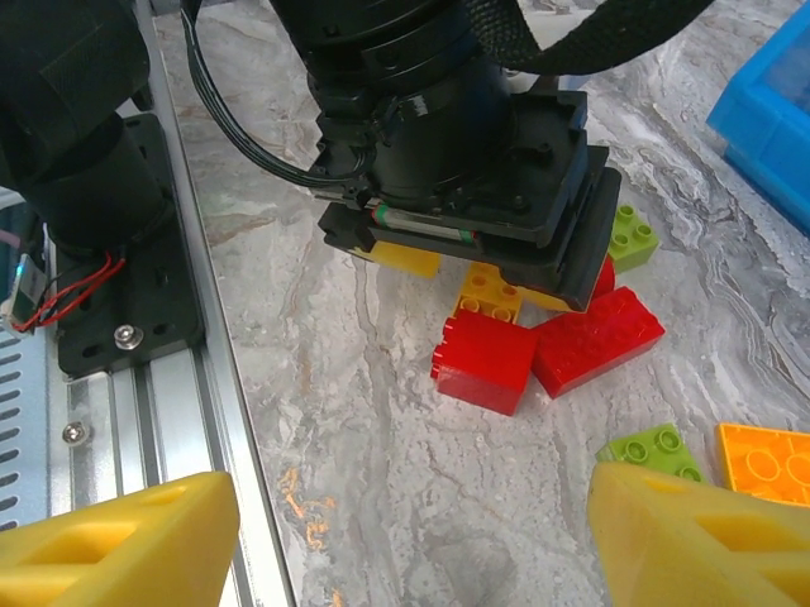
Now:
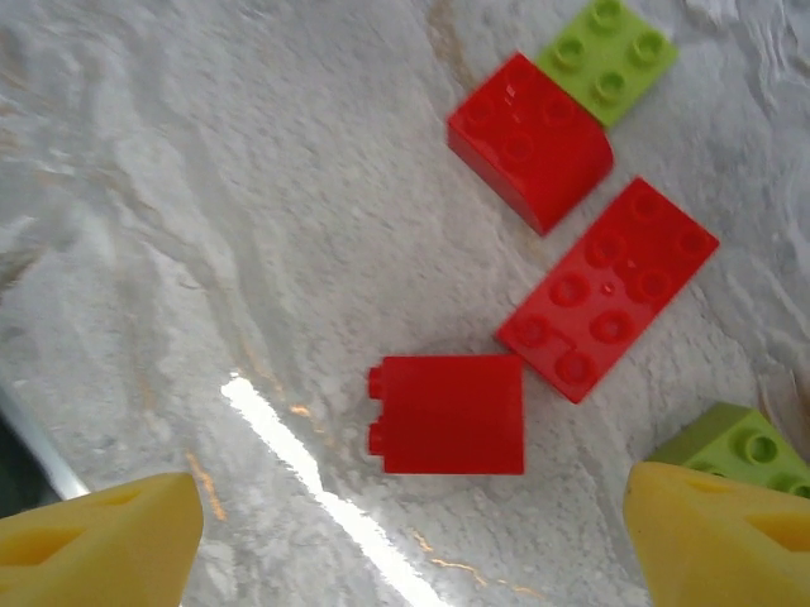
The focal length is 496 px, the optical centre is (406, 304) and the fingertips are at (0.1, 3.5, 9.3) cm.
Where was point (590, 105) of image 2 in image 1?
[607, 246]
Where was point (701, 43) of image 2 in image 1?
[676, 252]
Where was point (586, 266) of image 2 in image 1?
[585, 317]
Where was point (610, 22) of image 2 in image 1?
[626, 216]
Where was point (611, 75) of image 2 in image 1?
[621, 235]
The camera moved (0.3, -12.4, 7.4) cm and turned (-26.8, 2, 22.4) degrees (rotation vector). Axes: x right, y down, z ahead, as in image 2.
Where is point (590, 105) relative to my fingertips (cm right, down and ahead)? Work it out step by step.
In image 1: (607, 246)
Lens distortion: small
Without the rotation = (607, 246) rotated by (26.8, -2, -22.4) degrees = (534, -108)
Parallax in y = -108 − 105 = -213 px
Pixels from centre = -108 − 304 = -412 px
Depth = (focal length × move down − pixels from centre × move ahead) ÷ parallax = (496 × (-12.4) − (-412) × 7.4) ÷ (-213) = (-6150.4 − (-3048.8)) ÷ (-213) = -3101.6 ÷ (-213) = 14.6 cm
Right of the camera = (x − centre x) × depth ÷ focal length = (590 − 406) × 14.6 ÷ 496 = 5.4 cm
Down from the camera = (y − centre y) × depth ÷ focal length = (105 − 304) × 14.6 ÷ 496 = -5.9 cm
Offset = (right, down, depth) − fingertips = (5.4, -5.9, 14.6) − (0.1, 3.5, 9.3) = (5.3, -9.4, 5.3) cm
Is that point where the fingertips would close? no
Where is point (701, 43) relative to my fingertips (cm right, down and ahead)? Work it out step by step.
In image 1: (676, 252)
Lens distortion: small
Without the rotation = (676, 252) rotated by (26.8, -2, -22.4) degrees = (615, -135)
Parallax in y = -135 − 43 = -178 px
Pixels from centre = -135 − 304 = -439 px
Depth = (focal length × move down − pixels from centre × move ahead) ÷ parallax = (496 × (-12.4) − (-439) × 7.4) ÷ (-178) = (-6150.4 − (-3248.6)) ÷ (-178) = -2901.8 ÷ (-178) = 16.3 cm
Right of the camera ≈ 9.8 cm
Down from the camera ≈ -8.7 cm
Offset = (right, down, depth) − fingertips = (9.8, -8.7, 16.3) − (0.1, 3.5, 9.3) = (9.7, -12.2, 7.0) cm
Is that point where the fingertips would close? no
